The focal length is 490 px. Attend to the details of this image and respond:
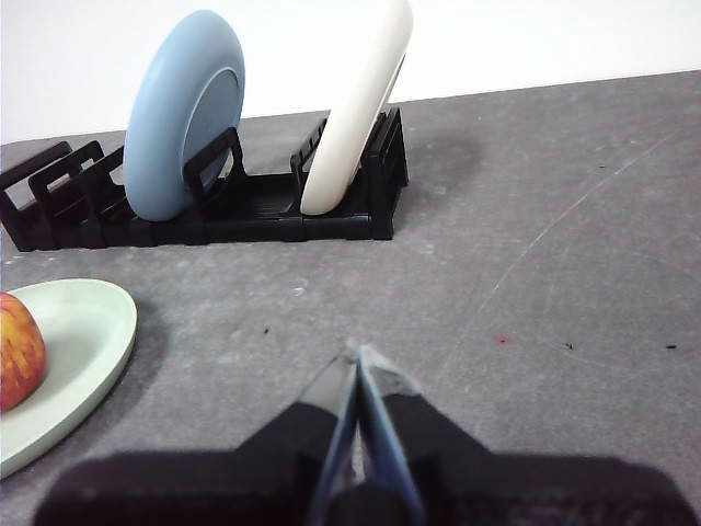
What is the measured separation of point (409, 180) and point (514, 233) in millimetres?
152

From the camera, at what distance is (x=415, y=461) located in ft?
0.238

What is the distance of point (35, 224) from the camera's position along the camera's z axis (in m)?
0.512

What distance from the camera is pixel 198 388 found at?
30.9 cm

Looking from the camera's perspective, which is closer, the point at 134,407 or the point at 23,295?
the point at 134,407

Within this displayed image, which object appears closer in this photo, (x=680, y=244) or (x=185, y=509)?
(x=185, y=509)

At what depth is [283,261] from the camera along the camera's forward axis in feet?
1.378

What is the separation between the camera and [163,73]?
368 millimetres

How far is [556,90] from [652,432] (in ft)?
1.814

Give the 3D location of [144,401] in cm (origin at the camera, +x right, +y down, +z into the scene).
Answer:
(-13.3, 8.7, 30.8)

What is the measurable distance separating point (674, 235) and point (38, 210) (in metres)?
0.582

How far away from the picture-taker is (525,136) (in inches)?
21.95

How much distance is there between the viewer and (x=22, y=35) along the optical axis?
800 millimetres

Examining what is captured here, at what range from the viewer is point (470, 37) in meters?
0.684

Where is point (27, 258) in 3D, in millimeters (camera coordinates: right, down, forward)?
(-337, -3, 505)

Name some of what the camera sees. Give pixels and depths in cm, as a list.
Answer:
- plate [77, 351]: 36.1 cm

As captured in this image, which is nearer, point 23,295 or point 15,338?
point 15,338

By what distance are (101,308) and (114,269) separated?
0.087 m
